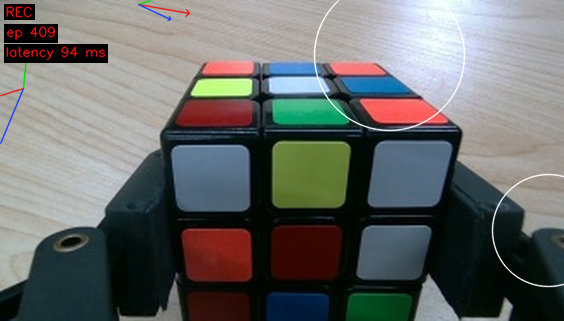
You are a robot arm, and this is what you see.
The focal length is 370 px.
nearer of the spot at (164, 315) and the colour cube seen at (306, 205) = colour cube seen at (306, 205)
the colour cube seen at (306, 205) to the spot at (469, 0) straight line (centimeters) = 21.2
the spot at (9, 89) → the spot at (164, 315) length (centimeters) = 13.6
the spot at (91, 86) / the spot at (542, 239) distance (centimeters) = 18.2
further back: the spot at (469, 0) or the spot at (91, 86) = spot at (469, 0)
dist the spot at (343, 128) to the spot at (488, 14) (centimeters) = 19.8
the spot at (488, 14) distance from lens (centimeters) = 21.5
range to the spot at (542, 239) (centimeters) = 6.4
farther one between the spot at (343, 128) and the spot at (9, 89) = spot at (9, 89)
